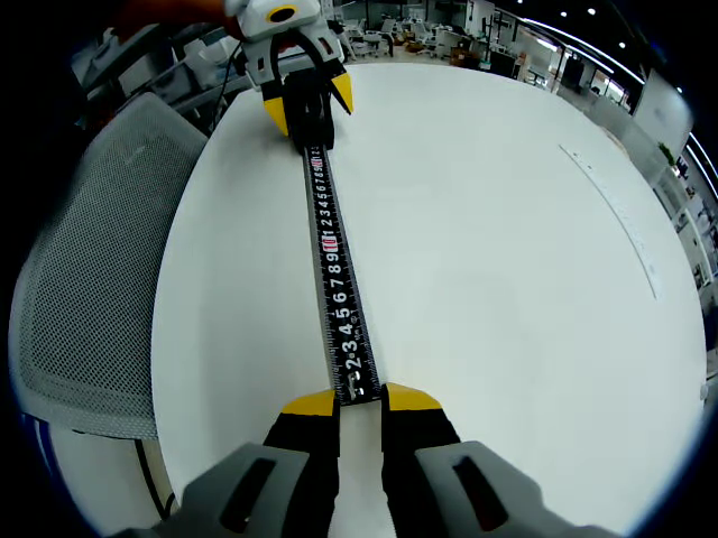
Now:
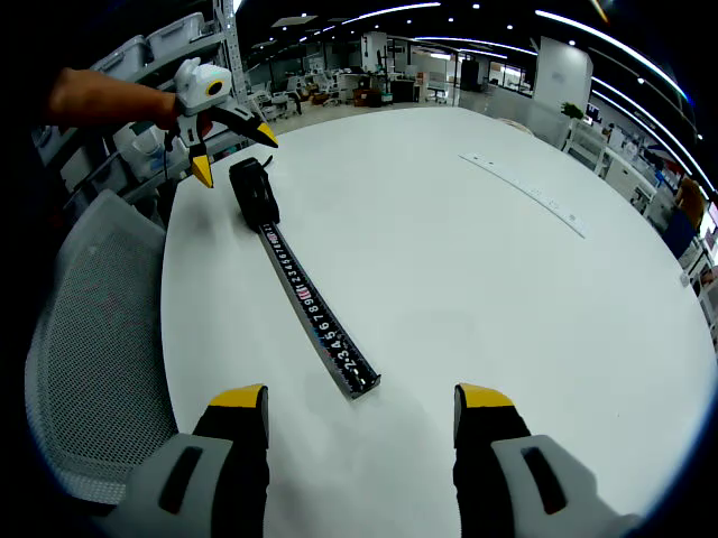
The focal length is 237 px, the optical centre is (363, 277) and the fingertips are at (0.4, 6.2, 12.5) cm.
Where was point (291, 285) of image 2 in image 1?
[318, 228]
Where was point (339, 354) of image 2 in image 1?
[344, 344]
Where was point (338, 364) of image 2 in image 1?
[338, 358]
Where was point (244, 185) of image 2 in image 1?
[297, 99]
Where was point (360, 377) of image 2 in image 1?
[360, 385]
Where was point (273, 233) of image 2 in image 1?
[319, 159]
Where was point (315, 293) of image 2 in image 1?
[345, 248]
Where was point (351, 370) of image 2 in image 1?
[352, 372]
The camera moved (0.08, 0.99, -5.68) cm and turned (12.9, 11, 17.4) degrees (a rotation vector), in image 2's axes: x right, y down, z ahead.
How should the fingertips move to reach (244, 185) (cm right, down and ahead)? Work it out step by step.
Same point in image 1: (297, 99)
Lens distortion: too large to triangulate
Depth by eye ≈ 24.9 cm
Right of the camera ≈ -14.6 cm
Down from the camera ≈ -11.3 cm
Offset = (right, down, depth) - fingertips = (-14.6, -11.3, 24.9) - (0.4, 6.2, 12.5) = (-15.0, -17.5, 12.4) cm
Between the fingers? no
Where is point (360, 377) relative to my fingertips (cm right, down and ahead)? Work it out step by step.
Same point in image 1: (360, 385)
Lens distortion: small
Corrected for the turn = (360, 385) rotated by (-12.9, -11, -17.4) degrees = (357, 461)
Disparity in y = 461 - 377 = 84 px
Pixels from centre = 461 - 277 = 184 px
Depth = (focal length * move down - pixels from centre * move ahead) / disparity = (237 * 0.99 - 184 * (-5.68)) / 84 = (234.63 - (-1045.12)) / 84 = 1279.75 / 84 = 15.2 cm
Right of the camera ≈ -0.2 cm
Down from the camera ≈ 6.9 cm
Offset = (right, down, depth) - fingertips = (-0.2, 6.9, 15.2) - (0.4, 6.2, 12.5) = (-0.6, 0.7, 2.7) cm
Between the fingers? no
